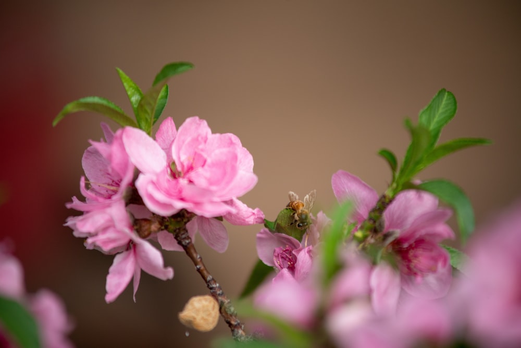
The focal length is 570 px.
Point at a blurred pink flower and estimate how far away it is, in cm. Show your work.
Location: (407, 239)
Endpoints: (343, 170), (442, 296)
Span in the image = √((442 - 343)² + (296 - 170)²) = 160 px
Actual span ≈ 4.6 cm
Depth = focal length × actual span / span in the image = 570 × 4.6 / 160 = 16.4 cm
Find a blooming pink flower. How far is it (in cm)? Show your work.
Location: (194, 177)
Endpoints: (127, 127), (254, 223)
Span in the image = √((254 - 127)² + (223 - 127)²) = 159 px
Actual span ≈ 4.8 cm
Depth = focal length × actual span / span in the image = 570 × 4.8 / 159 = 17.2 cm
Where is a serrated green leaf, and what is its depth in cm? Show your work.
Location: (96, 108)
Endpoints: (64, 107), (135, 122)
Span in the image = √((135 - 64)² + (122 - 107)²) = 73 px
Actual span ≈ 2.2 cm
Depth = focal length × actual span / span in the image = 570 × 2.2 / 73 = 17.2 cm
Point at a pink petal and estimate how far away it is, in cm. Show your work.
Location: (408, 208)
Endpoints: (385, 222), (433, 194)
Span in the image = √((433 - 385)² + (222 - 194)²) = 56 px
Actual span ≈ 1.6 cm
Depth = focal length × actual span / span in the image = 570 × 1.6 / 56 = 16.3 cm
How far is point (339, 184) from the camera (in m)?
0.175
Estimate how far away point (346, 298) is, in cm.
11.9
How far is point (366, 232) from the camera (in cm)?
16.4
